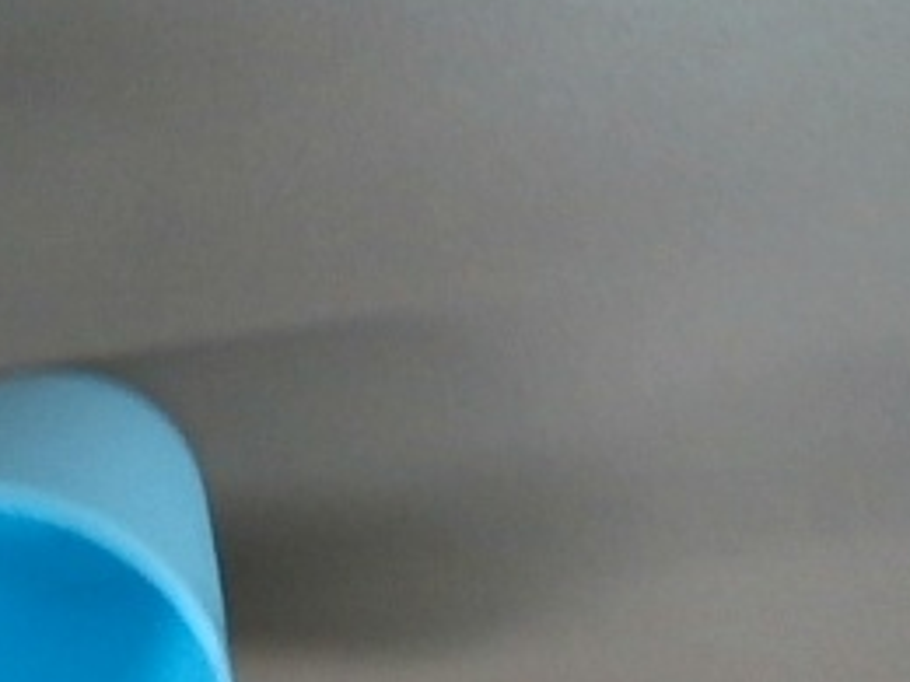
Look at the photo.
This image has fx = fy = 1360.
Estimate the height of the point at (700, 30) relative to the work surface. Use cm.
Approximately 0.0 cm.
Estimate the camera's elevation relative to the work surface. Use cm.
Approximately 25.5 cm.
